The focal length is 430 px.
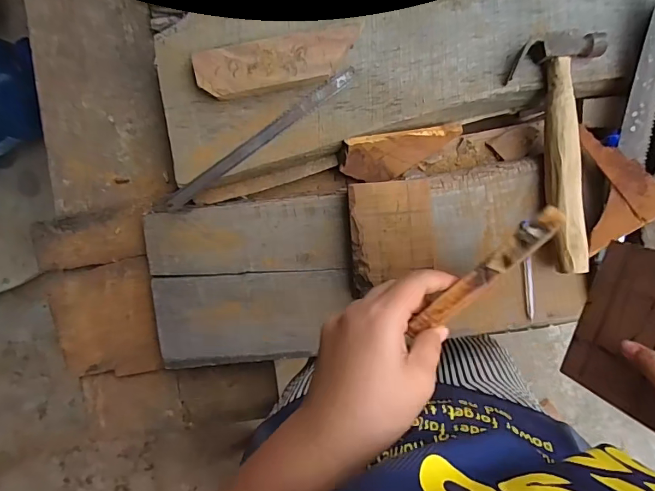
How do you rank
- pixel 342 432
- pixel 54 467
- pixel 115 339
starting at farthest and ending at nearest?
pixel 54 467 > pixel 115 339 > pixel 342 432

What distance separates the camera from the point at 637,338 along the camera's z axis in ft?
1.315

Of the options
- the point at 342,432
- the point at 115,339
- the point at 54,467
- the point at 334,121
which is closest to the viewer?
the point at 342,432

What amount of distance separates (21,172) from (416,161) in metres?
1.231

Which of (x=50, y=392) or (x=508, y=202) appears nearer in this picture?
(x=508, y=202)

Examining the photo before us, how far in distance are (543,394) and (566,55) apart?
1053 mm

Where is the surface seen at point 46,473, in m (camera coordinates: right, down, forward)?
(-0.928, 0.755, 1.416)

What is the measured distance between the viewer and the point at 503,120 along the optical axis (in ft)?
2.119

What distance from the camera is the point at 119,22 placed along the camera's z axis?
24.60 inches

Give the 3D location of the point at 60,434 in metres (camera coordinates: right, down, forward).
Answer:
(-0.861, 0.611, 1.384)

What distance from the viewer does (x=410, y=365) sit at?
26.1cm

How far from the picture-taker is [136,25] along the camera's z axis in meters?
0.624

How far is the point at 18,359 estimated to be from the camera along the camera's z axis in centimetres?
139.9

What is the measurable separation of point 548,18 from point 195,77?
467 mm

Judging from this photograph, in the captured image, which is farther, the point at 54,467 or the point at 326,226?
the point at 54,467

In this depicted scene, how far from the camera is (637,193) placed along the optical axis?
0.517 meters

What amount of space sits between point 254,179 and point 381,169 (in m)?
0.175

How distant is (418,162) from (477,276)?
0.334m

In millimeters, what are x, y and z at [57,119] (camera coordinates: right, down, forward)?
(-398, -185, 631)

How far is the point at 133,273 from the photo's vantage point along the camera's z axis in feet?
2.061

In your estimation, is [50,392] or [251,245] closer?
[251,245]

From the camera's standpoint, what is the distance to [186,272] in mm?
600

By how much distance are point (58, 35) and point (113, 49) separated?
8.4 centimetres
